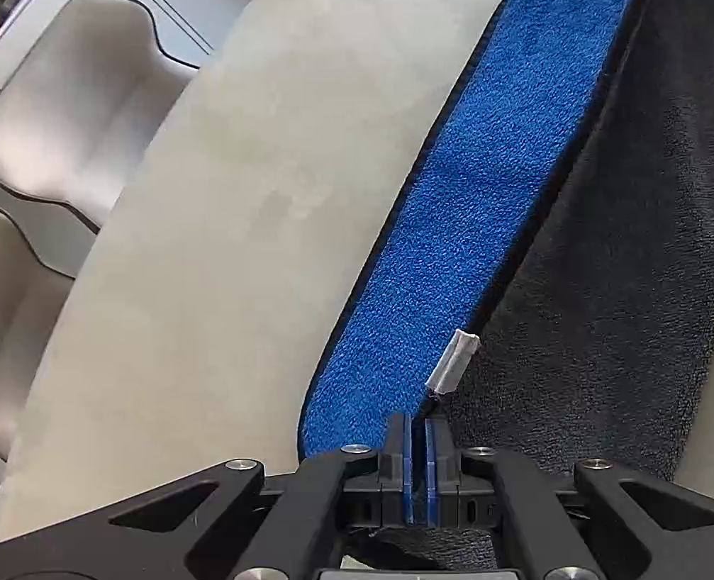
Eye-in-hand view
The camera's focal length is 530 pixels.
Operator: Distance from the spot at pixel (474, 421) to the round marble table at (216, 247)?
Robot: 26.4 cm.
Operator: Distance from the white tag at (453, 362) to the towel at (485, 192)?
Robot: 13.3 cm.
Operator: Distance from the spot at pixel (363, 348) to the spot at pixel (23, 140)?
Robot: 91.2 cm.
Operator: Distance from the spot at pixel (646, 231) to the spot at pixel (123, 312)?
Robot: 38.4 cm.
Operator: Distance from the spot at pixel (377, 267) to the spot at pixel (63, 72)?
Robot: 93.5 cm.
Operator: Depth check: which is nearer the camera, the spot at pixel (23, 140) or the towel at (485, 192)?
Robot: The towel at (485, 192).
